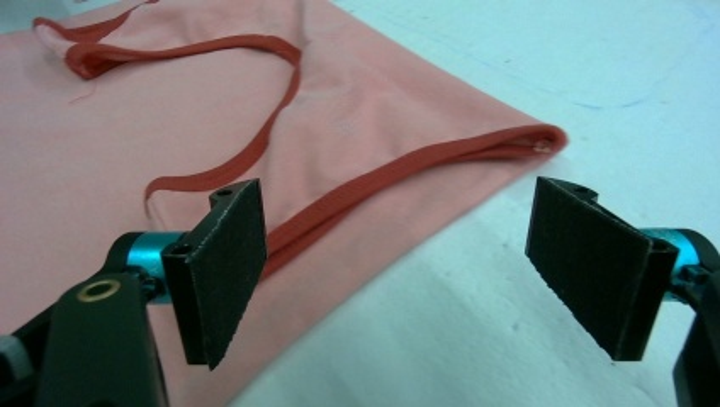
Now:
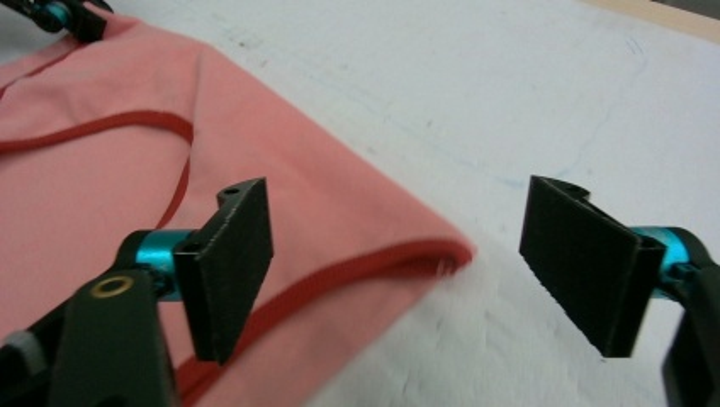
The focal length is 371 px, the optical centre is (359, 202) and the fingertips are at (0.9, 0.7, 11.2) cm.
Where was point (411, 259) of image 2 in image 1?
[512, 139]
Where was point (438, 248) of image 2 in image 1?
[537, 131]
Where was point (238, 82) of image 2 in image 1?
[334, 18]
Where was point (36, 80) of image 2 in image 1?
[157, 5]
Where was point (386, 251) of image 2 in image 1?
[486, 137]
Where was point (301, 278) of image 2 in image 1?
[405, 155]
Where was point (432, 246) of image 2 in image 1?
[530, 130]
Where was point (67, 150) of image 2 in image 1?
[183, 63]
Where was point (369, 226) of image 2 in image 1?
[465, 123]
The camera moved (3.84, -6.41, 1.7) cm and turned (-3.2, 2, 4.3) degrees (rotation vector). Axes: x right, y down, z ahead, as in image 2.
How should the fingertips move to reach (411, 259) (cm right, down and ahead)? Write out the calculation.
In image 1: (512, 139)
Lens distortion: small
With the camera's turn undone = (512, 139) rotated by (3.2, -2, -4.3) degrees = (493, 108)
Parallax in y = 108 - 259 = -151 px
Pixels from centre = 108 - 202 = -94 px
Depth = (focal length * move down - pixels from centre * move ahead) / parallax = (371 * (-6.41) - (-94) * 1.7) / (-151) = (-2378.11 - (-159.8)) / (-151) = -2218.31 / (-151) = 14.7 cm
Right of the camera = (x - centre x) * depth / focal length = (411 - 359) * 14.7 / 371 = 2.1 cm
Down from the camera = (y - centre y) * depth / focal length = (259 - 202) * 14.7 / 371 = 2.3 cm
From the fingertips = (right, down, depth) - fingertips = (2.1, 2.3, 14.7) - (0.9, 0.7, 11.2) = (1.2, 1.6, 3.5) cm
Between the fingers? no
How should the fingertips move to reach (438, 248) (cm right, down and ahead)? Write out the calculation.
In image 1: (537, 131)
Lens distortion: small
With the camera's turn undone = (537, 131) rotated by (3.2, -2, -4.3) degrees = (517, 98)
Parallax in y = 98 - 248 = -150 px
Pixels from centre = 98 - 202 = -104 px
Depth = (focal length * move down - pixels from centre * move ahead) / parallax = (371 * (-6.41) - (-104) * 1.7) / (-150) = (-2378.11 - (-176.8)) / (-150) = -2201.31 / (-150) = 14.7 cm
Right of the camera = (x - centre x) * depth / focal length = (438 - 359) * 14.7 / 371 = 3.1 cm
Down from the camera = (y - centre y) * depth / focal length = (248 - 202) * 14.7 / 371 = 1.8 cm
From the fingertips = (right, down, depth) - fingertips = (3.1, 1.8, 14.7) - (0.9, 0.7, 11.2) = (2.2, 1.1, 3.5) cm
Between the fingers? no
